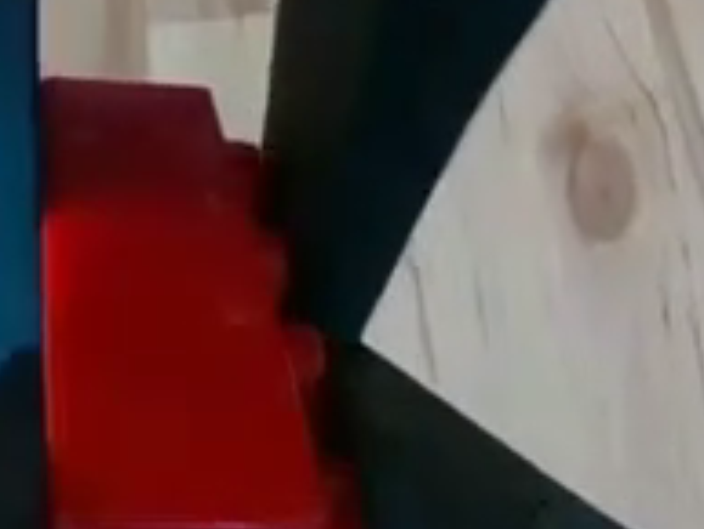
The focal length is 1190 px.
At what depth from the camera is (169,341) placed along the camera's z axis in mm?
96

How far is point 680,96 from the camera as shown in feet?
1.05

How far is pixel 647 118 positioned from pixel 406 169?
0.21 metres

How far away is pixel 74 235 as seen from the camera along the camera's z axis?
4.14 inches

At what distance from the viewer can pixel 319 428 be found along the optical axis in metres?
0.09

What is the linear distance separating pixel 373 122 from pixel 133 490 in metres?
0.04

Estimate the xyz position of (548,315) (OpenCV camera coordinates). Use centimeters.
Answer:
(4.4, 1.2, 29.8)

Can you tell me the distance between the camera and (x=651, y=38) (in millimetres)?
327

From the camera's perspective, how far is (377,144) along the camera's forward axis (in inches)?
4.50

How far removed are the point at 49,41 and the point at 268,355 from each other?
0.23 metres

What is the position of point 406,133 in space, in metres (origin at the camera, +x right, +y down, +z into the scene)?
(0.005, -0.012, 0.115)

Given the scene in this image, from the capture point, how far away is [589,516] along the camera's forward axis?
0.262 feet

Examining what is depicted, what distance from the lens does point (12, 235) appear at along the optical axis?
0.347ft

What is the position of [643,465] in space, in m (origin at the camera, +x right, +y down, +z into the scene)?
(0.063, 0.044, 0.288)

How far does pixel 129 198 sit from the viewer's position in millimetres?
112
